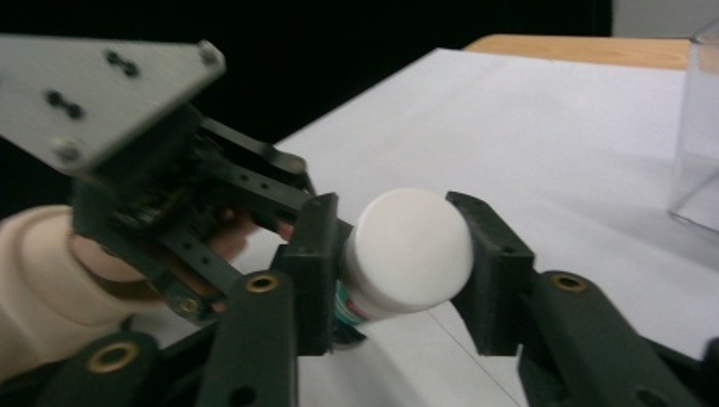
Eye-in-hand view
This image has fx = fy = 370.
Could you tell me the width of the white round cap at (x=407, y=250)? Best guess: 1.1 in.
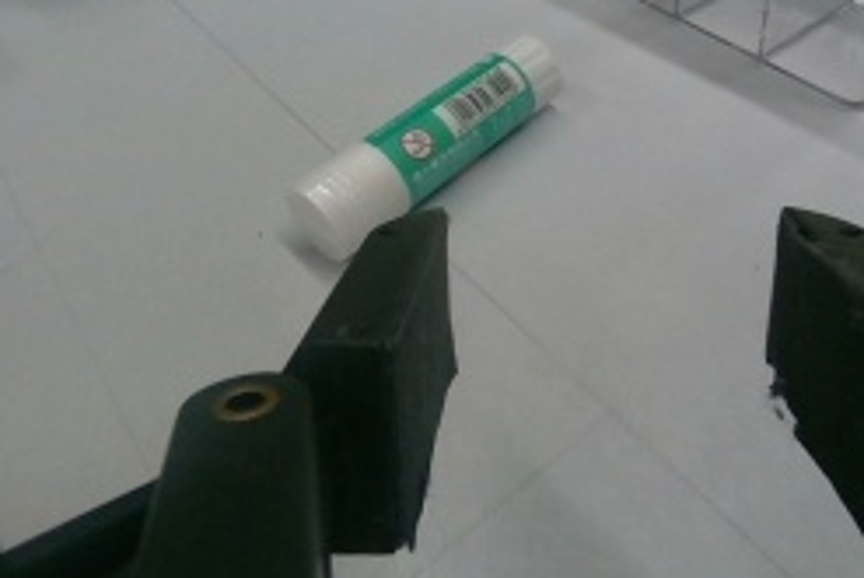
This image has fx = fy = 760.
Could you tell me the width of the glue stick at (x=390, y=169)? Best guess: 0.9 in.
